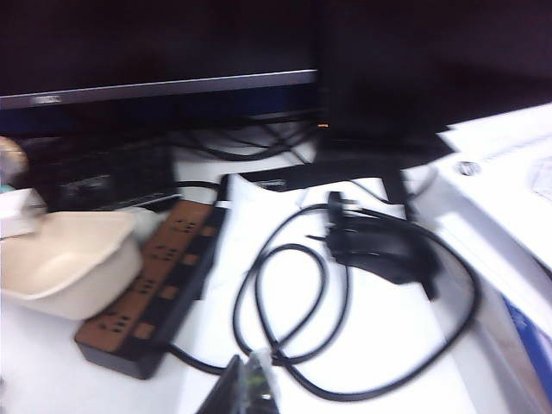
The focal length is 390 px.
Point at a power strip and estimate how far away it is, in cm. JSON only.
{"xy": [125, 338], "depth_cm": 33.8}
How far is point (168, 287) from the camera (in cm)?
37.8
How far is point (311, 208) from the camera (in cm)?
49.1
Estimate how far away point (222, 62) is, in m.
0.454
